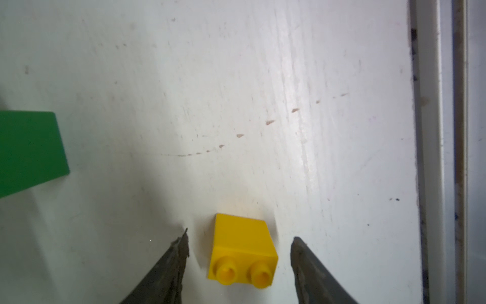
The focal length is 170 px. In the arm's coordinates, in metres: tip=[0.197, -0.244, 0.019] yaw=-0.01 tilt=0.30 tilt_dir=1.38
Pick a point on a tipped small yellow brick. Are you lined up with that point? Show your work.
Tipped small yellow brick: at (243, 250)
Going straight down, the gripper lands at: (240, 246)
Offset right in the picture ≈ 0.000 m
Offset up in the picture ≈ 0.010 m, ignoring height (the point only appears below the landing spot because of the viewpoint)
Picture right, in the arm's axes = (cos(yaw), sin(yaw)) = (cos(-0.01), sin(-0.01)) = (1.000, -0.010)
Picture up, in the arm's axes = (-sin(yaw), cos(yaw)) = (0.010, 1.000)
Move = offset right * picture right + offset up * picture up = 0.000 * (1.000, -0.010) + 0.010 * (0.010, 1.000) = (0.000, 0.010) m
Goal = tip + move = (0.197, -0.244) + (0.000, 0.010) = (0.197, -0.234) m
Length of the move = sqrt(0.000^2 + 0.010^2) = 0.010 m
Lined up (within 0.02 m)? 0.010 < 0.02, so yes
